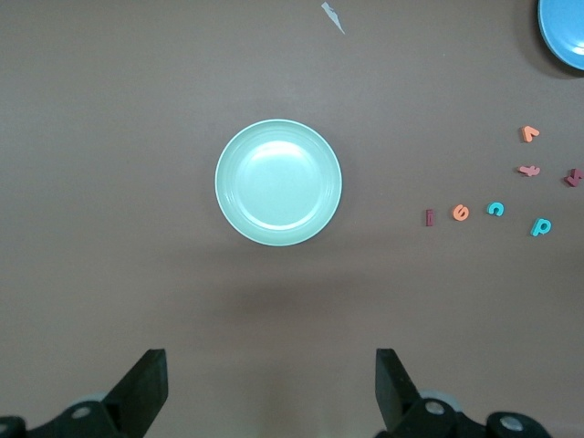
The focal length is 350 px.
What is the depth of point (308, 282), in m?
0.603
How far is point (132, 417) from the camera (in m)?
0.119
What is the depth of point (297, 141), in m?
0.560
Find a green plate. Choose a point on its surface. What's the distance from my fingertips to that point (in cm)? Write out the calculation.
Where the fingertips would meet: at (272, 356), depth ≈ 16.4 cm
Green plate: at (278, 182), depth ≈ 57.1 cm
Forward = object depth - fingertip depth = 57.1 - 16.4 = 40.7 cm
Right of the fingertips ≈ -1.6 cm
Down from the fingertips ≈ -12.7 cm
Total distance = √(forward² + right² + down²) = √(40.7² + (-1.6)² + (-12.7)²) = 42.7 cm
